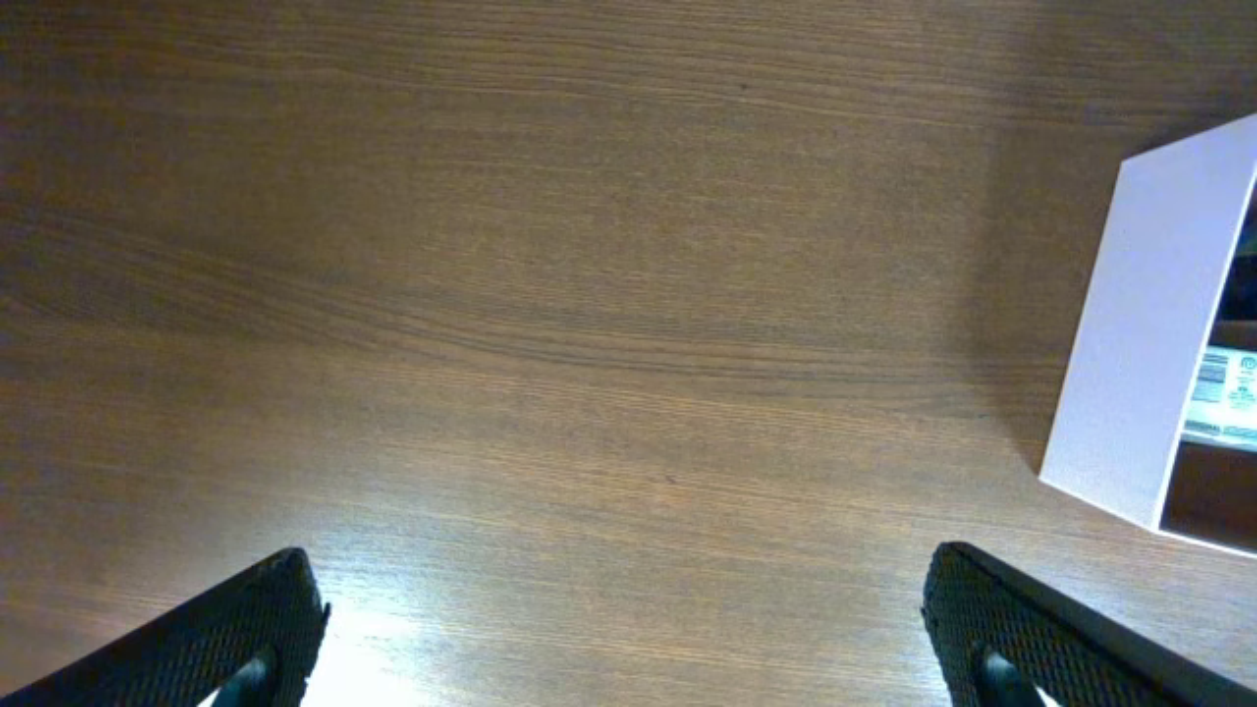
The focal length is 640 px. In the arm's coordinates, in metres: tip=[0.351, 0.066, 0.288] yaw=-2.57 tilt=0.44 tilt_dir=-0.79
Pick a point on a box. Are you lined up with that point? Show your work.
Box: at (1128, 484)
Going straight down, the gripper lands at: (679, 396)
Error right in the picture ≈ 0.217 m
Error up in the picture ≈ -0.031 m
Picture right, in the arm's axes = (cos(yaw), sin(yaw)) = (cos(-2.57), sin(-2.57)) = (-0.841, -0.541)
Picture up, in the arm's axes = (-sin(yaw), cos(yaw)) = (0.541, -0.841)
Move = error right · picture right + error up · picture up = 0.217 · (-0.841, -0.541) + (-0.031) · (0.541, -0.841) = (-0.199, -0.091) m
Goal = tip + move = (0.351, 0.066) + (-0.199, -0.091) = (0.152, -0.025) m
Length of the move = √((-0.199)² + (-0.091)²) = 0.219 m
Lined up (within 0.02 m)? 0.219 ≥ 0.02, so no
